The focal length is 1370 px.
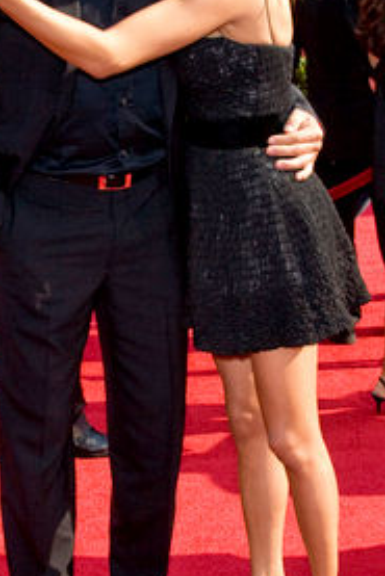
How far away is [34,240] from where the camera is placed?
3.25m

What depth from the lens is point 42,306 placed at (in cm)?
329

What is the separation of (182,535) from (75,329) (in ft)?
4.38

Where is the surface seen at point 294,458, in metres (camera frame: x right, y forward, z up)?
(0.25, 3.39, -0.42)

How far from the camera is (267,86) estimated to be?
328cm

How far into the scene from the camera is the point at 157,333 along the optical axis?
3427mm

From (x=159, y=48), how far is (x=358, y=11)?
116 inches

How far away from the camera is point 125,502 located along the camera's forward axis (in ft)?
11.8

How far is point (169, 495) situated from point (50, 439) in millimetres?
399

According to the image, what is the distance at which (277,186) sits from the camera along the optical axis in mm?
3313

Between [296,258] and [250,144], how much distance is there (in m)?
0.30

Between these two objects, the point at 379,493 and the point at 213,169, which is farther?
the point at 379,493

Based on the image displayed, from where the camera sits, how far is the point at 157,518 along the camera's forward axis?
11.8 feet

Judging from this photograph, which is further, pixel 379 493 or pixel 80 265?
pixel 379 493

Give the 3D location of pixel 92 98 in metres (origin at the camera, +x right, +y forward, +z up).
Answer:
(-0.23, 3.21, 0.44)

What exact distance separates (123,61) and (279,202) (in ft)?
1.77

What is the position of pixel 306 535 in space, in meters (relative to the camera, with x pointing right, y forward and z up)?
(0.29, 3.50, -0.63)

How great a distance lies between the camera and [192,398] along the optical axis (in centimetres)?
584

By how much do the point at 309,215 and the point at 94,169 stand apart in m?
0.54

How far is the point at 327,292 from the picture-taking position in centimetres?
335
